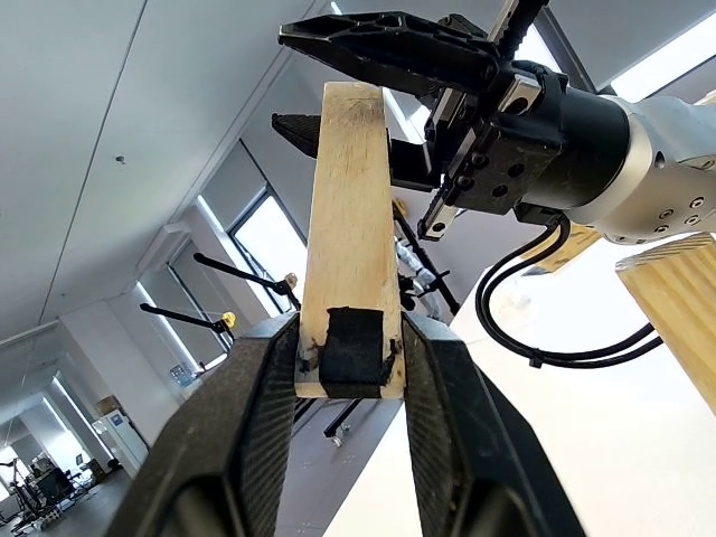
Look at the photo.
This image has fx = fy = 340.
Input: How far back from the lens is the raised leg seen at 352,201?
Options: 12.4 centimetres | 23.2 centimetres
Output: 12.4 centimetres
Input: What's the distance to point 687,175 from the camera position?
Options: 7.1 centimetres | 11.2 centimetres | 27.3 centimetres | 17.5 centimetres
Output: 17.5 centimetres
Input: So how far away from us is point 360,116 in this picture?
Options: 8.9 centimetres | 14.6 centimetres
Output: 14.6 centimetres
Input: Nearer to camera: point 529,110, or point 375,478?
Options: point 375,478 | point 529,110
Output: point 529,110
Input: How far is point 564,153 from me, looking through this camera?
Options: 70.5 centimetres | 17.4 centimetres | 27.8 centimetres | 44.3 centimetres
Output: 17.4 centimetres
Input: Which one is more in the foreground, point 614,446 or point 461,158?
Options: point 461,158 | point 614,446
Output: point 461,158
Input: I'd like to know the distance between point 687,175 and the raised leg seen at 352,201.
Options: 39.3 centimetres | 18.2 centimetres
Output: 18.2 centimetres
